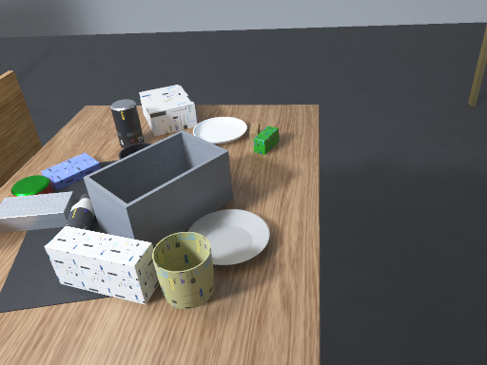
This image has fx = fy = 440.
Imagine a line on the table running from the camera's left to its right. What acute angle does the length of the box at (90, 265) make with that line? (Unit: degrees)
19
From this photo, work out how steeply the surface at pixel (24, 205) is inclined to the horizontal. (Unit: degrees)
0
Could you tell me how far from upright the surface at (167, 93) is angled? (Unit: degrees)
90
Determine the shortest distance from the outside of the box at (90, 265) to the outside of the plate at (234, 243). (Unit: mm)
69
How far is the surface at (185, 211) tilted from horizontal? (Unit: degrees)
90
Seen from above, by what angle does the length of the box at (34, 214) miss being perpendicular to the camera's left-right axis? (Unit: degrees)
89
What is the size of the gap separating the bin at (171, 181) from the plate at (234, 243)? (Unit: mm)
12
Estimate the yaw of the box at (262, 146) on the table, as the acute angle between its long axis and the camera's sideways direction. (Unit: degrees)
59
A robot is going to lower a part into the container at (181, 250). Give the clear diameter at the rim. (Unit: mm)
91
